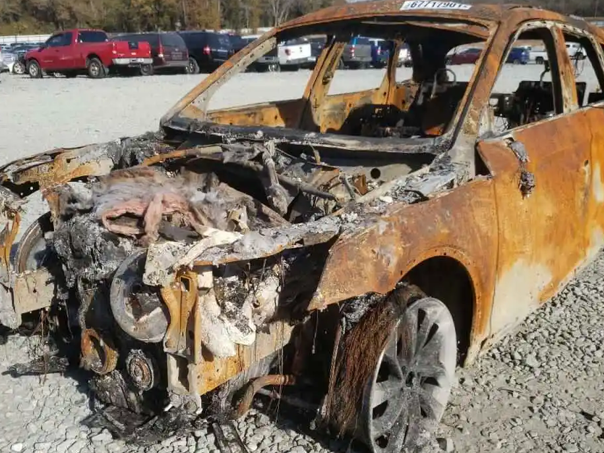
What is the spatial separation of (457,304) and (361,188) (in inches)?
29.3

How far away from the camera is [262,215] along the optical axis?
3.22 metres

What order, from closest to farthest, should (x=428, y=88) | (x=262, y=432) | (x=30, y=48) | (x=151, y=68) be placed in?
(x=262, y=432)
(x=428, y=88)
(x=151, y=68)
(x=30, y=48)

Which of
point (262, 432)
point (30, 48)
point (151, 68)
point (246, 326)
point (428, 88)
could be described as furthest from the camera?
point (30, 48)

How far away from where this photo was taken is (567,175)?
12.7ft

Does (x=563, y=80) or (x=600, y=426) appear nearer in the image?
(x=600, y=426)

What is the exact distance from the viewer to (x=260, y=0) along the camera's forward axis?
6974 centimetres

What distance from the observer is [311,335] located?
303 centimetres

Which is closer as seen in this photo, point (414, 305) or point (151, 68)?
point (414, 305)

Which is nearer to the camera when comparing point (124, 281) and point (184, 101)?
point (124, 281)

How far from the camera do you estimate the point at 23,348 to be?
4028mm

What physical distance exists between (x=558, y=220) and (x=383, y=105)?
2003 millimetres

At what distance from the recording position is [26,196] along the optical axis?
3.87 m

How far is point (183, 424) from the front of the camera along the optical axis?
3.15m

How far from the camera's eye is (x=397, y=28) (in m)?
4.32

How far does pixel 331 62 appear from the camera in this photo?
513 cm

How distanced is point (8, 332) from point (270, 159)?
201cm

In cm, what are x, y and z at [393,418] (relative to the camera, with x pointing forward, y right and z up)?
(293, 39, -82)

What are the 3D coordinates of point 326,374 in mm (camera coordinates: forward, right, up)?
(3036, 107, -658)

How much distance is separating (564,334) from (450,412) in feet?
4.08

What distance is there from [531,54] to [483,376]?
26.5m

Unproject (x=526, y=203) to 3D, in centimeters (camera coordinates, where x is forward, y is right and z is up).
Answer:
(347, 114, 12)

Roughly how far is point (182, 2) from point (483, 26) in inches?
2347
